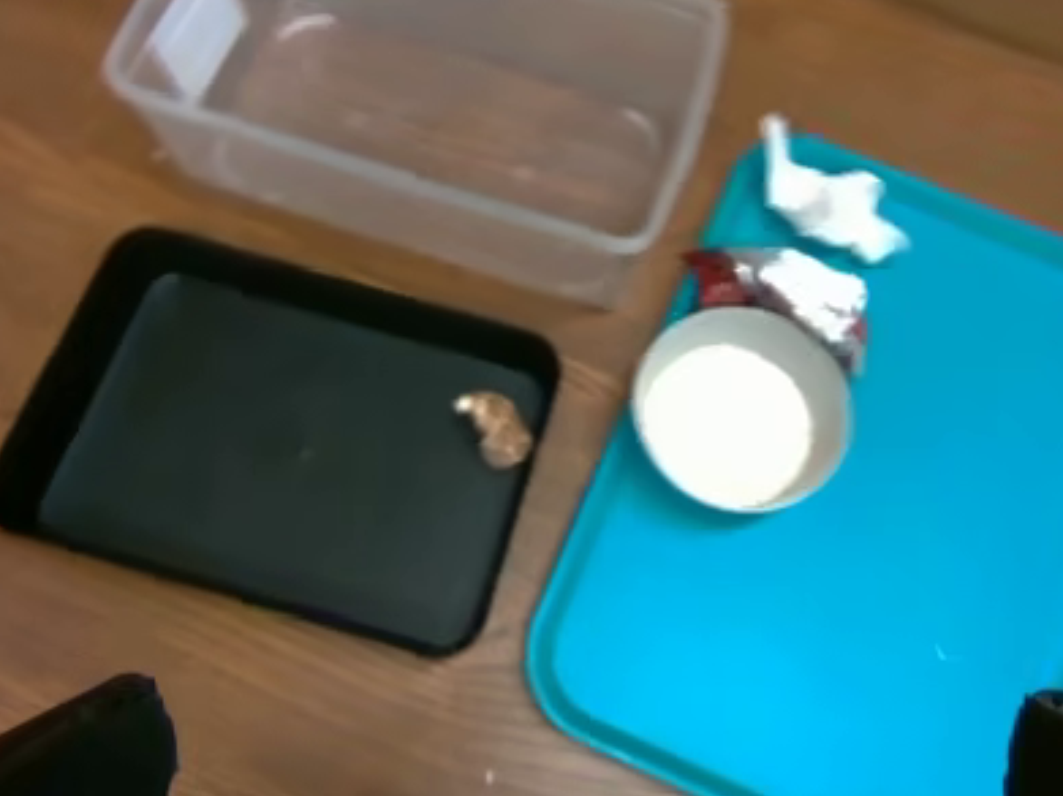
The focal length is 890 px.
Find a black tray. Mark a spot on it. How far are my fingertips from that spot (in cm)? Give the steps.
Where the fingertips would meet: pixel (583, 725), depth ≈ 9.5 cm
Black tray: pixel (265, 438), depth ≈ 50.4 cm
Ahead = object depth - fingertip depth = 50.4 - 9.5 = 40.9 cm
Right of the fingertips ≈ -18.6 cm
Down from the fingertips ≈ -1.9 cm
Straight-line distance = √(ahead² + right² + down²) = √(40.9² + (-18.6)² + (-1.9)²) = 45.0 cm
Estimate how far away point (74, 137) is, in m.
0.567
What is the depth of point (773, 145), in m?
0.552
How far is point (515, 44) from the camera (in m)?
0.588
